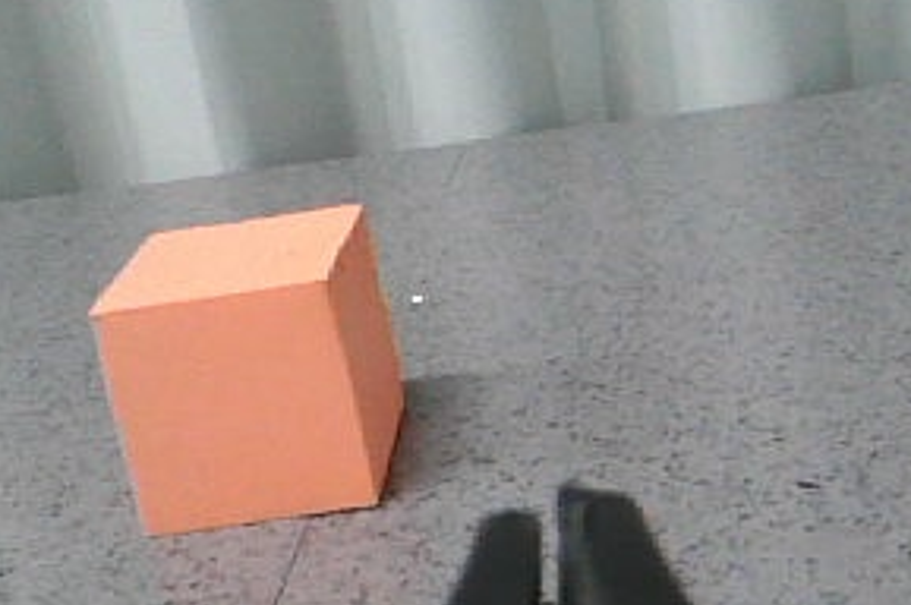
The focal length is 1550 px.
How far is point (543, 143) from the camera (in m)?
0.70
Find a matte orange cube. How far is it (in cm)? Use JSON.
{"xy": [250, 363], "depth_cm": 38.1}
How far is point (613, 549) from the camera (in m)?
0.10
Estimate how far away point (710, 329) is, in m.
0.47
